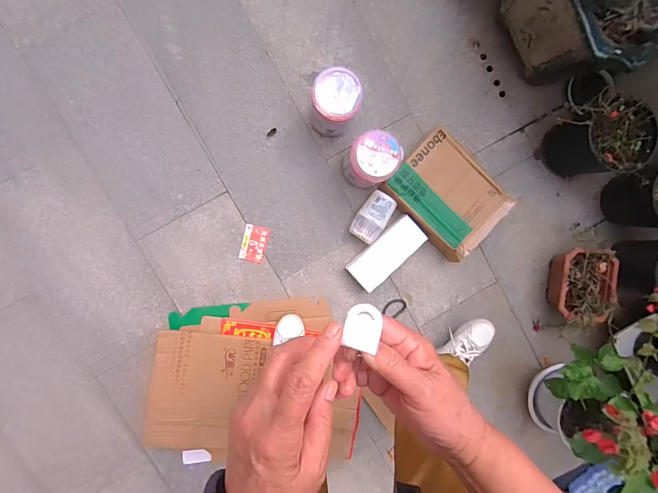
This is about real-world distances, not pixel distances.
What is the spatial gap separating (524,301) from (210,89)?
3.868 ft

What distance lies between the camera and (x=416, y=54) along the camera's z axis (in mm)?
1100

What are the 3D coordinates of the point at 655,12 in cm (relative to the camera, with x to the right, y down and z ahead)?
(77.5, -55.7, 85.5)

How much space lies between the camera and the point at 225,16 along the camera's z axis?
3.343 feet

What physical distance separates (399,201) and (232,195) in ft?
1.61

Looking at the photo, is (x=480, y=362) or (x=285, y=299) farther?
(x=480, y=362)

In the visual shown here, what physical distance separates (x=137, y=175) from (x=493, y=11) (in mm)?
1186

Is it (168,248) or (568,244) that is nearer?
(168,248)

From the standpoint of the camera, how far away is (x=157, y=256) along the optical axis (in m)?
1.05

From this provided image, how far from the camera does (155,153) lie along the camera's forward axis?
101.3cm

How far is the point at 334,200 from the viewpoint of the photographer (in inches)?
42.79

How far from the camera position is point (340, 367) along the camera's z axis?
272 mm

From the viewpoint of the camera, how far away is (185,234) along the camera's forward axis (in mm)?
1055

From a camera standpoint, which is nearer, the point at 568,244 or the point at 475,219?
the point at 475,219

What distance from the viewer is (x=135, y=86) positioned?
99.9cm

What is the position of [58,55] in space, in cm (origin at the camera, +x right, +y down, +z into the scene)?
(-73.2, -51.8, 97.5)

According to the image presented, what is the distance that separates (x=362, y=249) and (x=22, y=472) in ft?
3.98

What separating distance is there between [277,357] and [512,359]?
1187 mm

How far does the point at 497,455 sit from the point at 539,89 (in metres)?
1.23

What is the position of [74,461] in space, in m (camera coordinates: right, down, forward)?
(-0.765, 0.646, 1.079)

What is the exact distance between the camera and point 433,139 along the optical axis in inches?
40.91
